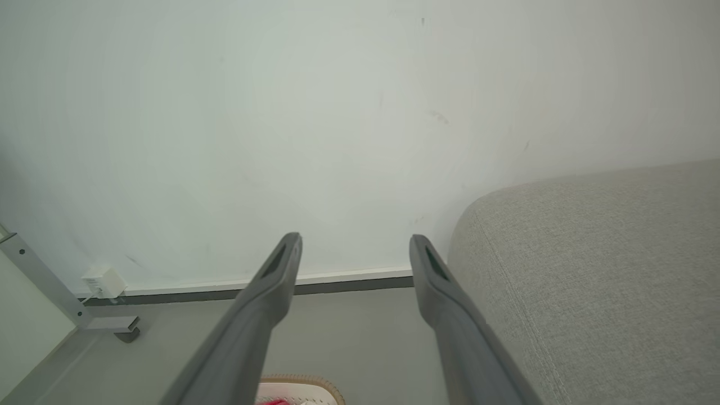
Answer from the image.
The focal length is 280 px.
depth of pixel (138, 288)
(a) 87.3 cm
(b) 158.4 cm
a
I need to know: is pixel (556, 331) nearer the camera than pixel (477, 86) is?
(a) No
(b) Yes
b
How far into the scene is pixel (243, 46), counting from the camera?
(a) 24.6 cm
(b) 48.0 cm
b
How far is pixel (124, 54) from me, looking through this camera?
(a) 50.3 cm
(b) 202.9 cm
(c) 80.0 cm
(d) 127.4 cm
a
Say the depth of pixel (119, 46).
(a) 49.5 cm
(b) 32.9 cm
a
